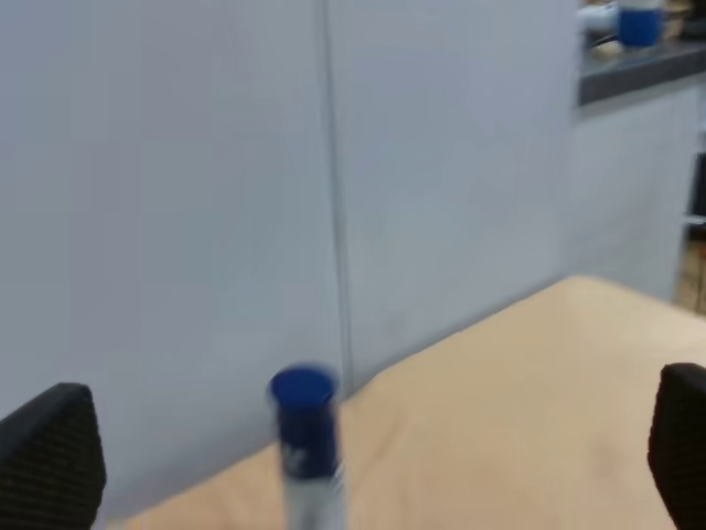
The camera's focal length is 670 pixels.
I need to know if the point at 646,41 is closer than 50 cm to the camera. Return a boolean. False
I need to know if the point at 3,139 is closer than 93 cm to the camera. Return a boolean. True
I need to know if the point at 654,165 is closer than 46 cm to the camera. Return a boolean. False
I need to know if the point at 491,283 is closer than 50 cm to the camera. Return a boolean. False
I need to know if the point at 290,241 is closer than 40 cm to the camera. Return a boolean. False
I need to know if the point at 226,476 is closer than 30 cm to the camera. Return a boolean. False
